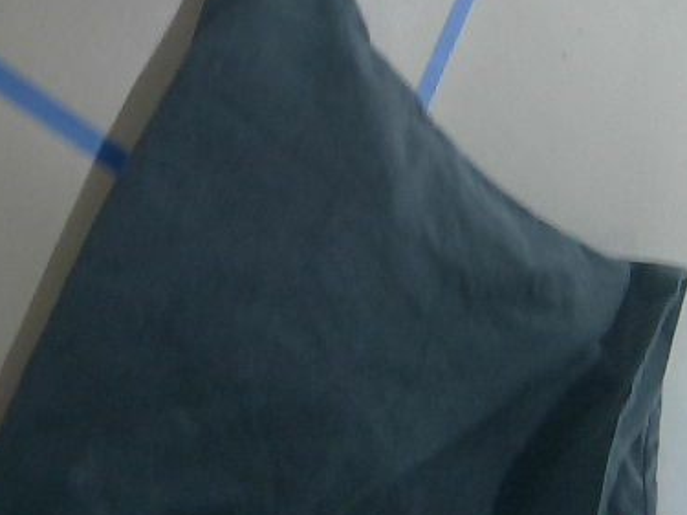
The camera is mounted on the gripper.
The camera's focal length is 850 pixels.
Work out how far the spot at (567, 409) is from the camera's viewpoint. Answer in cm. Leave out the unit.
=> 42.8
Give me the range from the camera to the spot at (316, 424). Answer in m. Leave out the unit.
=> 0.336
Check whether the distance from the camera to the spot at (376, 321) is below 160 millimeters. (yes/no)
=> no
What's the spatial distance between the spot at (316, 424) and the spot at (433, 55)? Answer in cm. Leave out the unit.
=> 17.6
